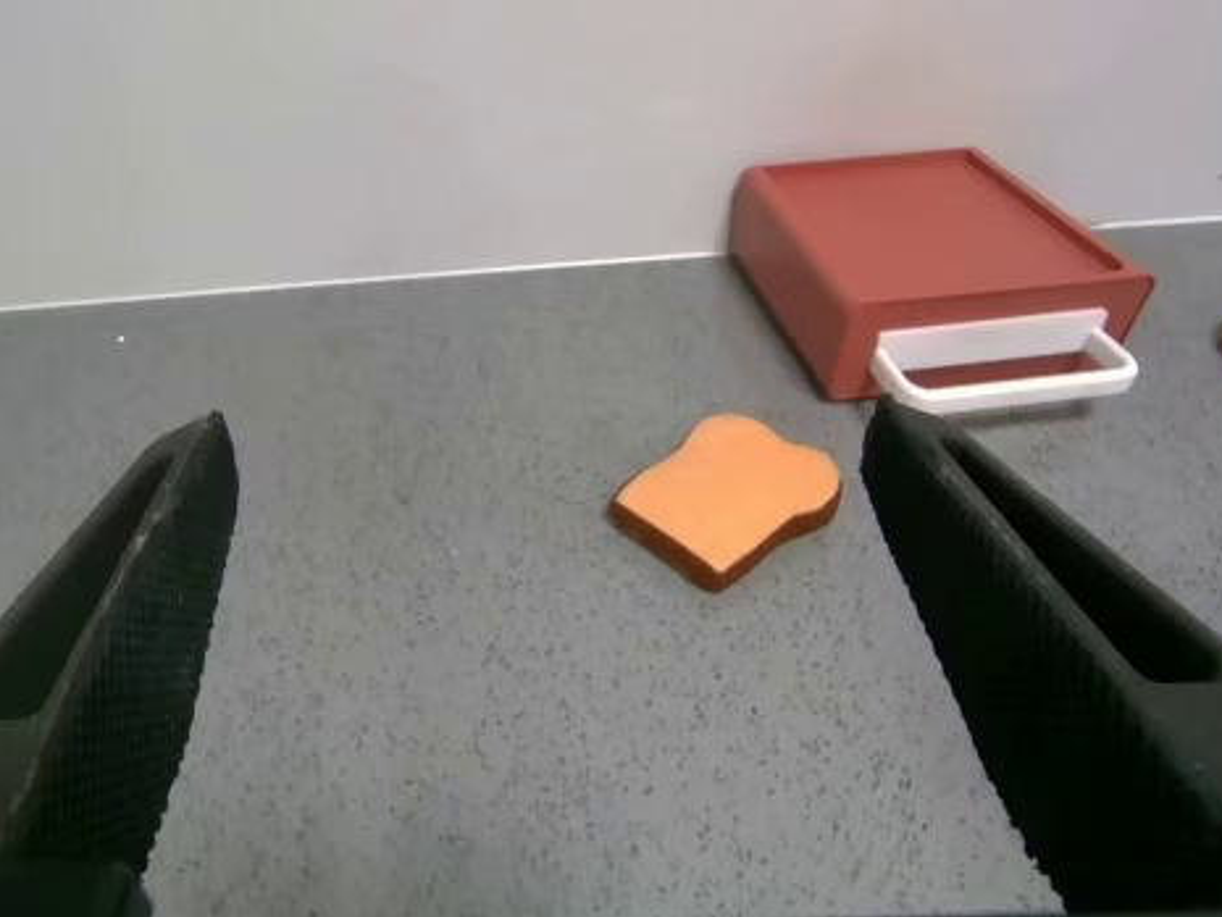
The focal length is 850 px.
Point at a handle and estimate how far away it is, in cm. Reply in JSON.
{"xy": [1055, 332], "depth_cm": 53.6}
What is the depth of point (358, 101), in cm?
63.1
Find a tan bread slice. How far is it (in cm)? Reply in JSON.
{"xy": [739, 495], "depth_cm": 47.6}
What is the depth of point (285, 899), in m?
0.347
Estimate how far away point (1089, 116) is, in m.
0.668
